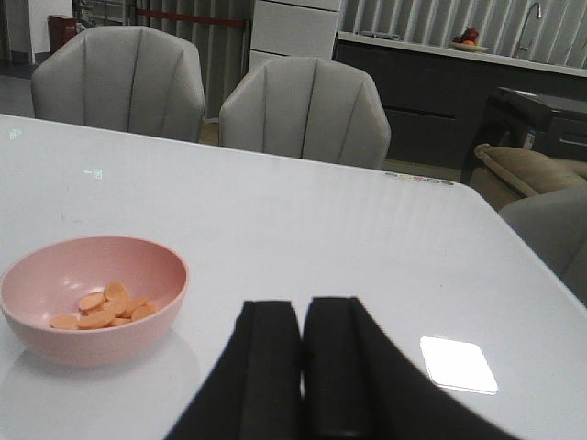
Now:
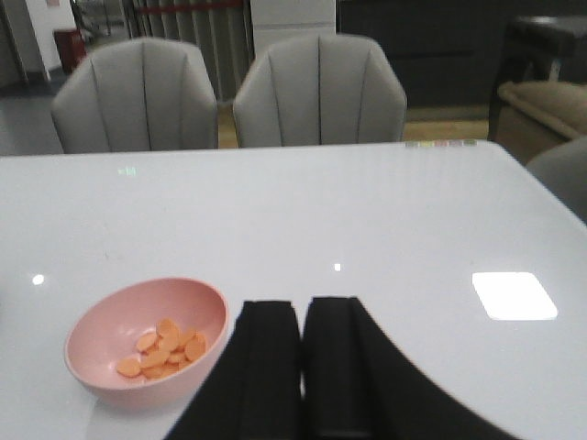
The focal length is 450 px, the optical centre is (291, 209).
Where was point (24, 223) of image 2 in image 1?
out of view
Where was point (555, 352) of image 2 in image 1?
[516, 379]
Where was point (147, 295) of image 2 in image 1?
[102, 252]
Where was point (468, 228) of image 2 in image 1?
[439, 254]
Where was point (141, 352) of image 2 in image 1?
[82, 310]
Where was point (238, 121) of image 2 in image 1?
[223, 126]
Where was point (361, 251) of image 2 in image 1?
[332, 256]
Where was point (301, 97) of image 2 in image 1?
[289, 115]
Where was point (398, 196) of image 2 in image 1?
[374, 215]
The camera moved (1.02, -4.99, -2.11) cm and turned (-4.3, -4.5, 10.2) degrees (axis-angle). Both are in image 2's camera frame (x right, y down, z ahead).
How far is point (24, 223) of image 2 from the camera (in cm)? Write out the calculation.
Same point in image 1: out of view, so can't triangulate
Estimated depth ≈ 68.0 cm
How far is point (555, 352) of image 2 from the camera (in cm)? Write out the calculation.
Same point in image 1: (516, 379)
Lens distortion: small
Corrected for the turn = (516, 379) rotated by (4.3, 4.5, -10.2) degrees = (581, 302)
Disparity in y = 302 - 352 = -50 px
Pixels from centre = 302 - 209 = 93 px
Depth = (focal length · move down - pixels from centre · move ahead) / disparity = (450 · (-4.99) - 93 · (-2.11)) / (-50) = (-2245.5 - (-196.23)) / (-50) = -2049.27 / (-50) = 41.0 cm
